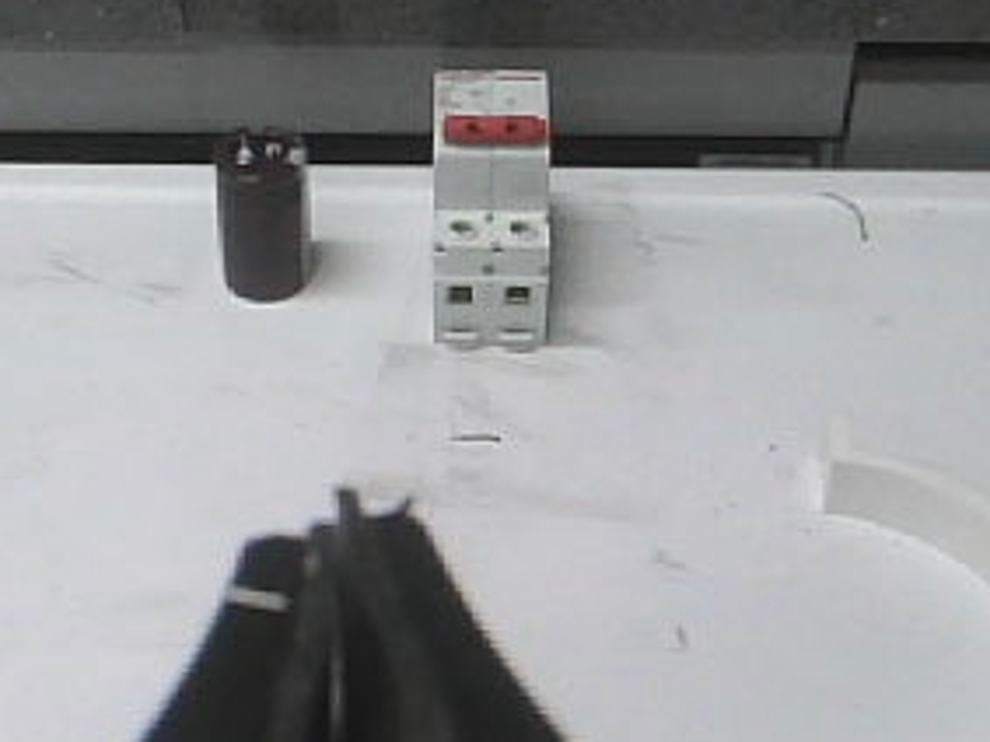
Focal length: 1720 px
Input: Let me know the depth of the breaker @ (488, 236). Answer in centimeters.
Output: 52.5 centimeters
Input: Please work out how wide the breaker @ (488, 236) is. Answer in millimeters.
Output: 35 millimeters
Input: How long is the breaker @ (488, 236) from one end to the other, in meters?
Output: 0.086 meters
